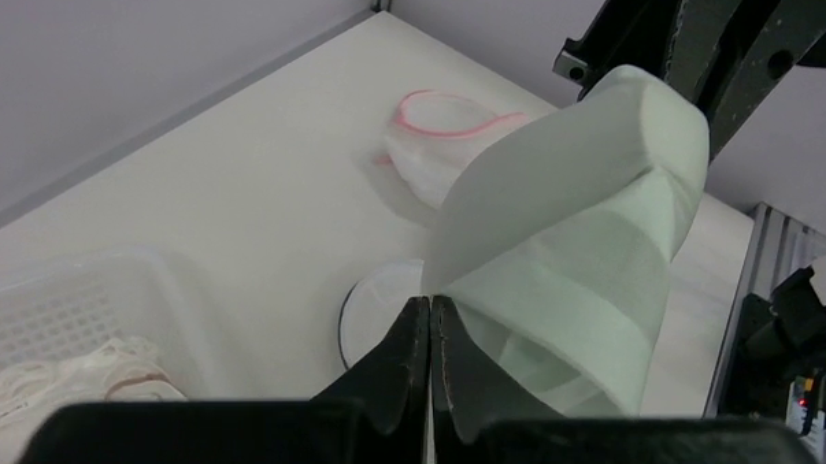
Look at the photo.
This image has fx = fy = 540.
Compared with the fingertips, the white basket at pixel (55,310) sits off to the side by 11.9 inches left.
In the pointing direction, the distance still to close between the jaws and the white basket at pixel (55,310) is 5.9 inches.
